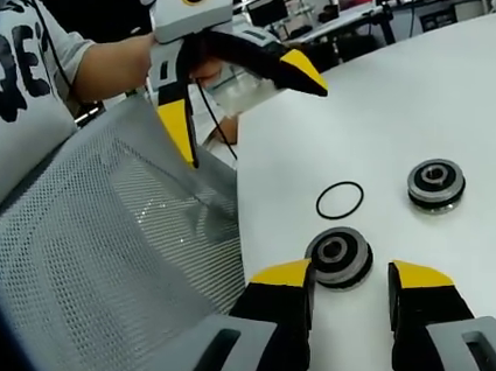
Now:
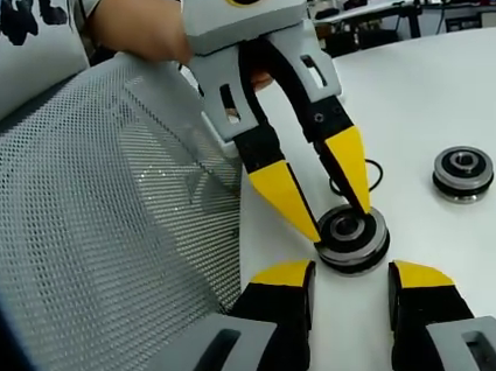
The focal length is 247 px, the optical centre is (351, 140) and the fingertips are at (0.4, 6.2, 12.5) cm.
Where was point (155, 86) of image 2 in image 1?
[146, 133]
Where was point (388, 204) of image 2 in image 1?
[368, 222]
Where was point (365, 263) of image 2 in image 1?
[353, 279]
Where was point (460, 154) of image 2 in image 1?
[430, 169]
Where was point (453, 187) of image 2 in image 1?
[427, 201]
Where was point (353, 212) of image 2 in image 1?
[337, 236]
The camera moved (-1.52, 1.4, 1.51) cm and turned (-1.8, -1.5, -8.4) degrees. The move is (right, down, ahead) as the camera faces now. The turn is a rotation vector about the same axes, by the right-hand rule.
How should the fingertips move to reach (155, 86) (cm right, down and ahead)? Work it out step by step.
In image 1: (146, 133)
Lens distortion: too large to triangulate
Estimated depth ~ 20.5 cm
Right of the camera ~ -21.7 cm
Down from the camera ~ -6.0 cm
Offset = (right, down, depth) - fingertips = (-21.7, -6.0, 20.5) - (0.4, 6.2, 12.5) = (-22.1, -12.2, 8.0) cm
Between the fingers? no
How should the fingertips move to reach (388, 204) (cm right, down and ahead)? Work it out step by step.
In image 1: (368, 222)
Lens distortion: small
Without the rotation = (368, 222) rotated by (1.8, 1.5, 8.4) degrees = (363, 216)
Parallax in x = 363 - 388 = -25 px
Pixels from centre = 363 - 351 = 12 px
Depth = (focal length * move right - pixels from centre * move ahead) / parallax = (247 * (-1.52) - 12 * 1.51) / (-25) = (-375.44 - 18.12) / (-25) = -393.56 / (-25) = 15.7 cm
Right of the camera = (x - centre x) * depth / focal length = (388 - 351) * 15.7 / 247 = 2.4 cm
Down from the camera = (y - centre y) * depth / focal length = (204 - 140) * 15.7 / 247 = 4.1 cm
Offset = (right, down, depth) - fingertips = (2.4, 4.1, 15.7) - (0.4, 6.2, 12.5) = (2.0, -2.1, 3.2) cm
Between the fingers? no
